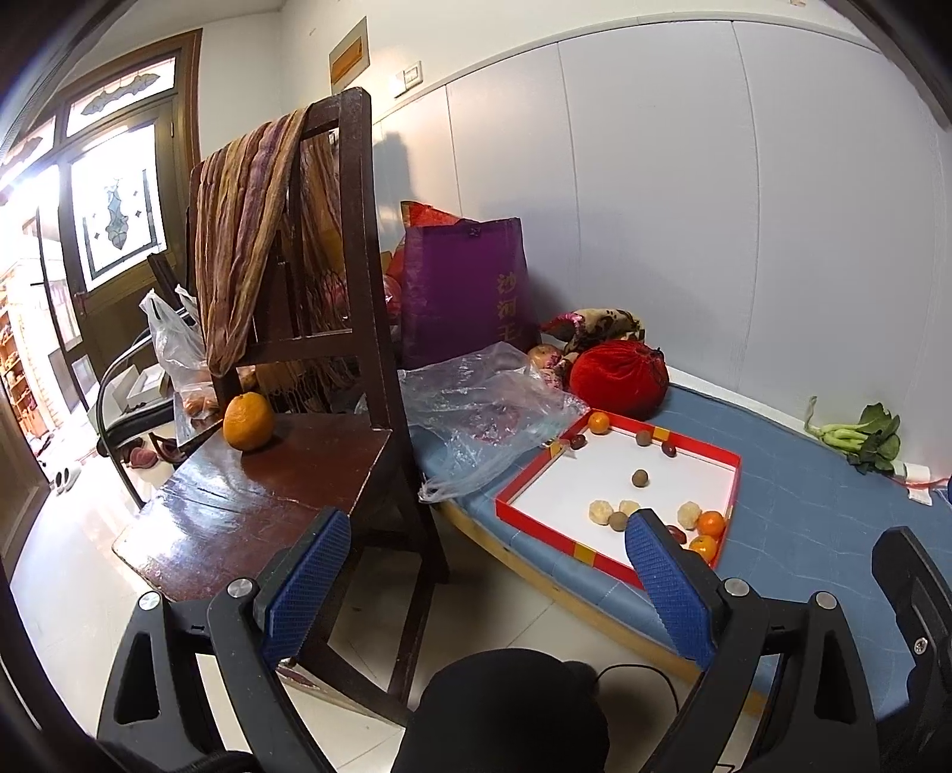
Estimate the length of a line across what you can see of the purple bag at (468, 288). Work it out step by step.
Real size ≈ 23.6 cm
Endpoints: (402, 299), (527, 279)
Size in pixels = √((527 − 402)² + (299 − 279)²) = 127 px
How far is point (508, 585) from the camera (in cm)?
72.6
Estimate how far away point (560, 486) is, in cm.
47.2
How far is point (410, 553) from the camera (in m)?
0.80
